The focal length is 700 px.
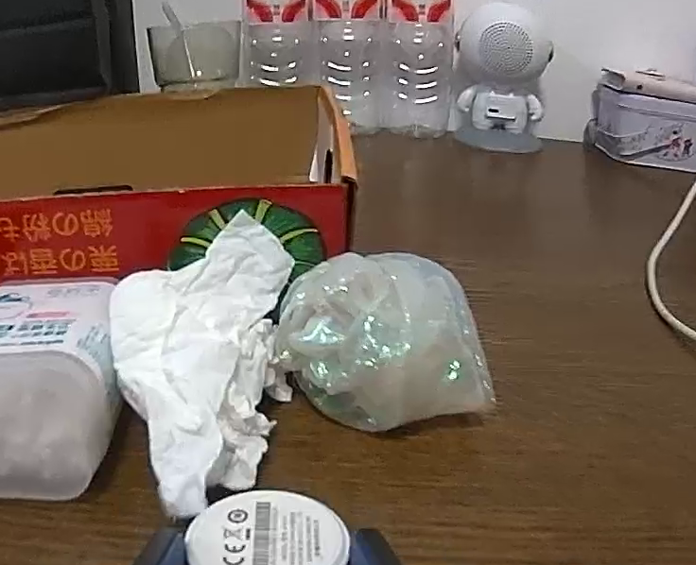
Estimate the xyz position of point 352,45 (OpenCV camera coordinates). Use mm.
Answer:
(7, -212, 605)

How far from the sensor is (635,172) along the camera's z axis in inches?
22.98

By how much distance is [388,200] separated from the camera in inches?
18.49

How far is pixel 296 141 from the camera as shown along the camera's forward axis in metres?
0.464

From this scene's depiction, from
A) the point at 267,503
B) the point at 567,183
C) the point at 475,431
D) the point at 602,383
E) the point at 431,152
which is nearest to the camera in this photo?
the point at 267,503

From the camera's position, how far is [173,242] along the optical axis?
25.1 cm

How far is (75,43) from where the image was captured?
54.5cm

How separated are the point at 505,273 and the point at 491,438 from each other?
0.147 m

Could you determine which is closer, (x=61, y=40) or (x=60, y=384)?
(x=60, y=384)

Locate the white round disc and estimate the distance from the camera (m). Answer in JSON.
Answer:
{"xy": [268, 556], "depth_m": 0.147}

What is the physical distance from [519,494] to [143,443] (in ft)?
0.410

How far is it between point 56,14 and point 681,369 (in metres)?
0.534

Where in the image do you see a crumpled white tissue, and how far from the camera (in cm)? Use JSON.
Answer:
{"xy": [209, 362], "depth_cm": 20.6}

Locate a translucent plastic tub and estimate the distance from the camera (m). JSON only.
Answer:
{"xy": [15, 400], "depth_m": 0.185}

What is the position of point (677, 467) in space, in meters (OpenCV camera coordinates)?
(0.118, 0.061, 0.223)

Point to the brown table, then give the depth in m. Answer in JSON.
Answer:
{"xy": [644, 504], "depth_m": 0.206}

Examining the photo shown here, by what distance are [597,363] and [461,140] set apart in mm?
392

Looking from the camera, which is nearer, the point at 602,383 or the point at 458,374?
the point at 458,374

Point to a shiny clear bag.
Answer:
(384, 343)

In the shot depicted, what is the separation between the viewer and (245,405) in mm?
211

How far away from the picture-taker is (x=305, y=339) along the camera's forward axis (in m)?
0.224

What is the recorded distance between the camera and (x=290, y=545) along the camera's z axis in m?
0.149
